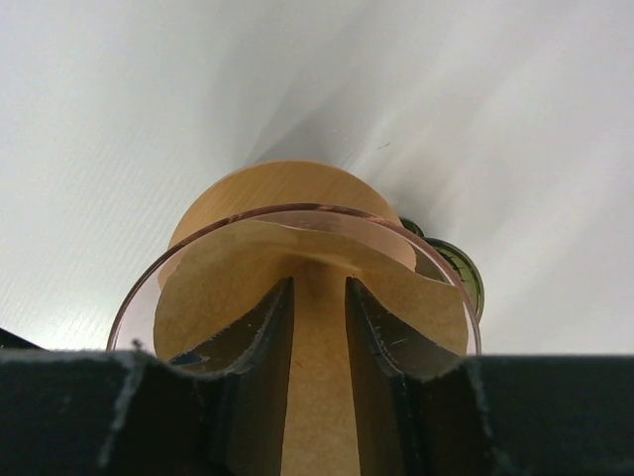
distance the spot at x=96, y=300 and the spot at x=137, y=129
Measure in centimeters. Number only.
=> 14.9
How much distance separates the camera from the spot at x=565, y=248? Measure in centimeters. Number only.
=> 36.2
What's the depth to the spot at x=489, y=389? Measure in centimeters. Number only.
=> 3.1
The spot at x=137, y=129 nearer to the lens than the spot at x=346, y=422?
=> no
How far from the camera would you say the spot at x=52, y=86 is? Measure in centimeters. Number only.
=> 27.4
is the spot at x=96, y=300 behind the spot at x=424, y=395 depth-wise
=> yes
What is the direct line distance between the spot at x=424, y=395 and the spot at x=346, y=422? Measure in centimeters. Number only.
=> 11.7
